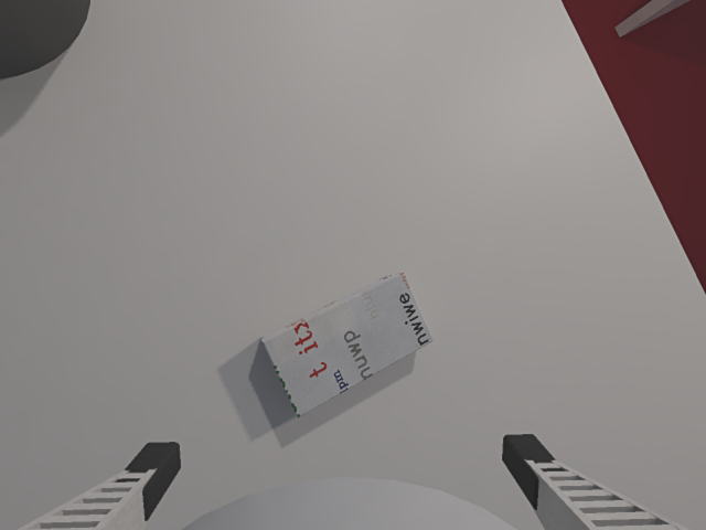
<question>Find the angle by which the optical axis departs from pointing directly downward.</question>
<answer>16 deg.</answer>
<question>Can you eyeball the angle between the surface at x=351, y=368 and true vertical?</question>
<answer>90 deg.</answer>
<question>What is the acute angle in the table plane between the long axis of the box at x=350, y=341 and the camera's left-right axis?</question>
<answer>25 deg.</answer>
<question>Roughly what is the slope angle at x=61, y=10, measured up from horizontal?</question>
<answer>90 deg.</answer>
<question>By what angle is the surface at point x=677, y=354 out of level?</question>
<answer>0 deg.</answer>
